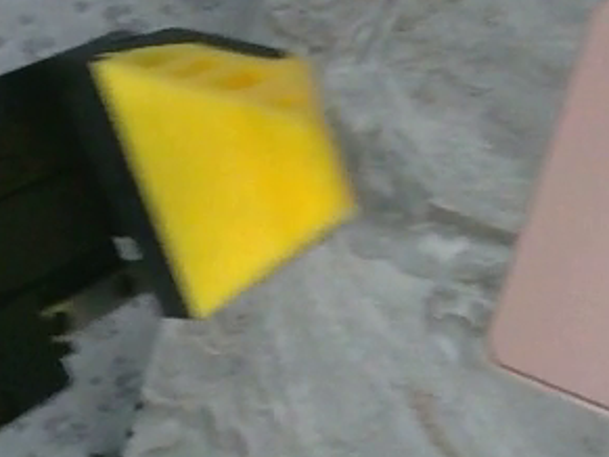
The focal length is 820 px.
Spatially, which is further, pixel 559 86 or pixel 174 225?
pixel 559 86

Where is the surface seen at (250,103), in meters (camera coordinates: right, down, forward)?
(-0.009, -0.021, 0.137)

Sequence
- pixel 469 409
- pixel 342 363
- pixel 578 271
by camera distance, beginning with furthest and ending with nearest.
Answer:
1. pixel 342 363
2. pixel 469 409
3. pixel 578 271

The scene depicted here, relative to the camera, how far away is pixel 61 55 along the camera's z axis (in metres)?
0.173

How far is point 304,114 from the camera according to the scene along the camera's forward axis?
0.132 metres

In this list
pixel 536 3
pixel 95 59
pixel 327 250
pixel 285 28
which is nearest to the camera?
pixel 95 59

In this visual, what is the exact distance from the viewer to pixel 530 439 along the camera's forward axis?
454mm

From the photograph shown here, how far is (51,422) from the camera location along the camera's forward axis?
803mm

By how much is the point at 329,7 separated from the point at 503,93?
8.46 inches

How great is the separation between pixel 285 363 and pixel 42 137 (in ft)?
1.529

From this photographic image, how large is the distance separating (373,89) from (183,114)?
1.590ft

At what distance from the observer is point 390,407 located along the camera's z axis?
1.750 feet

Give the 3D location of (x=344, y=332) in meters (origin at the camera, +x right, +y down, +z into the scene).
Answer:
(0.027, 0.073, 0.582)

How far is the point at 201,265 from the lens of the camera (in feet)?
0.545

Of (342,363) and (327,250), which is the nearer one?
(342,363)

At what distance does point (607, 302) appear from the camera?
347 mm

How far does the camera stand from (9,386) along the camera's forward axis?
16.5 centimetres

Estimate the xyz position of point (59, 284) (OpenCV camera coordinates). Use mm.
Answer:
(-57, 13, 186)

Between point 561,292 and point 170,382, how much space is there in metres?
0.457

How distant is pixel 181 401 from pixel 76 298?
55.0 centimetres

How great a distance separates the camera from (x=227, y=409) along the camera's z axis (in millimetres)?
663

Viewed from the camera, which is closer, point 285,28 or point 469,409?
point 469,409

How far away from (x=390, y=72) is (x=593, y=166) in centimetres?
26.7
